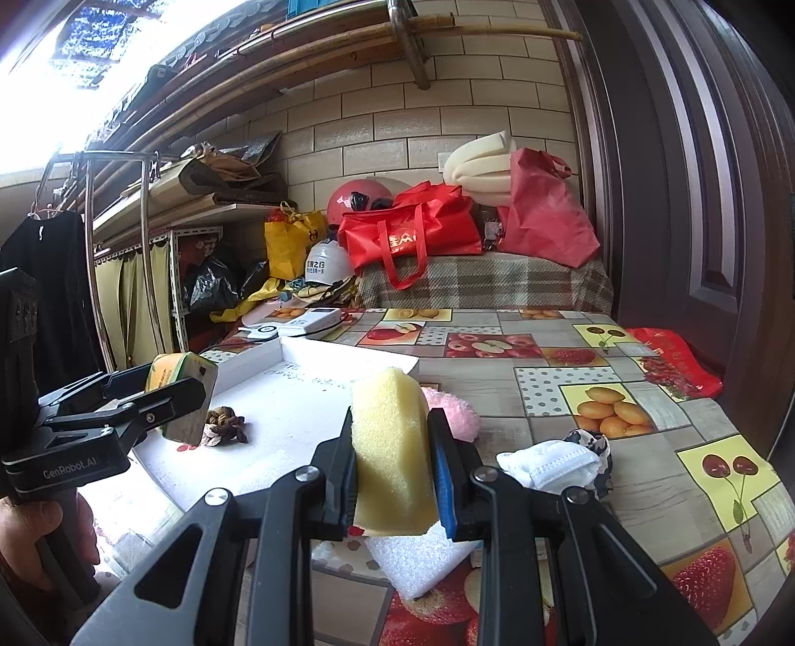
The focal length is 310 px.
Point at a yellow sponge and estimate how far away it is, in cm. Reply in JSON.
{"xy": [396, 503], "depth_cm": 8.4}
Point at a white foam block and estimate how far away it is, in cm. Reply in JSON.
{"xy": [415, 564], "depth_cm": 13.4}
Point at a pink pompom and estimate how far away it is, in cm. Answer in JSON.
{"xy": [462, 418], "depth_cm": 24.7}
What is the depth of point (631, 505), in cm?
15.9
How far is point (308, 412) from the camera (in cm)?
33.8
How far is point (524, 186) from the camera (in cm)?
69.7
